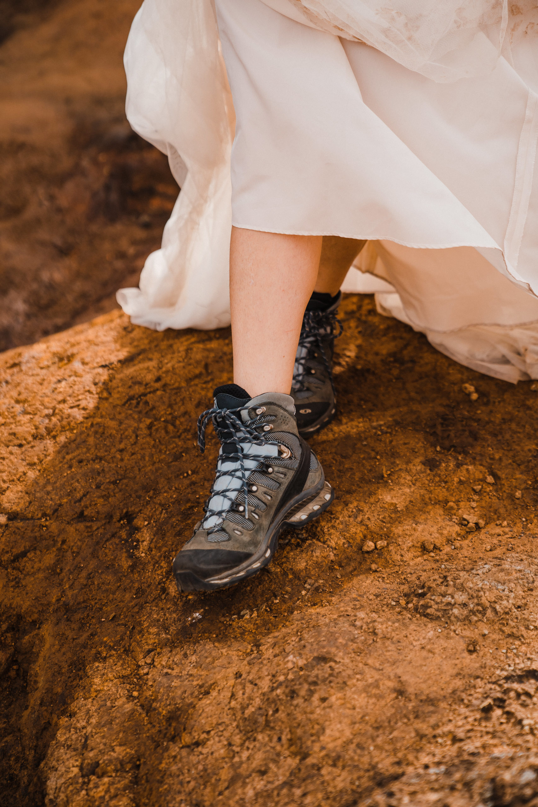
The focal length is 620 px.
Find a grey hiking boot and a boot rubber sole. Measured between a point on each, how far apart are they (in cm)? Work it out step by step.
Grey hiking boot: at (251, 489), depth ≈ 75.4 cm
Boot rubber sole: at (269, 543), depth ≈ 75.0 cm
Difference in the image plane ≈ 6.9 cm
Depth difference = 75.4 - 75.0 = 0.4 cm
Distance = √(difference in the image plane² + depth difference²) = √(6.9² + 0.4²) = 6.9 cm
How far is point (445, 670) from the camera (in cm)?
62.1
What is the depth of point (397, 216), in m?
0.710
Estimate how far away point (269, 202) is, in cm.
71.1
